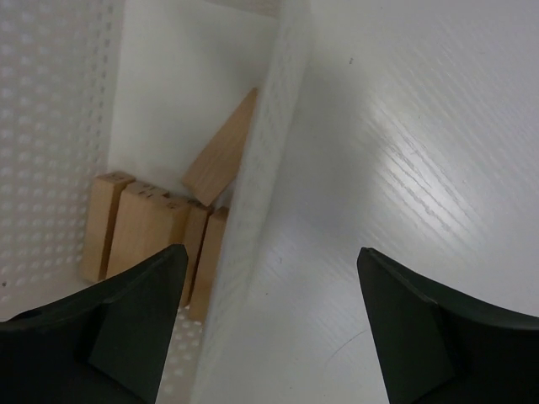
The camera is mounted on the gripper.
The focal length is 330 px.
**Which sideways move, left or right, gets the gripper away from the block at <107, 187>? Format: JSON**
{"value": "right"}

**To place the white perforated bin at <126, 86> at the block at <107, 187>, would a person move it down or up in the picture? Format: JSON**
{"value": "down"}

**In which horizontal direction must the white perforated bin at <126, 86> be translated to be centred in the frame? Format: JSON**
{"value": "right"}

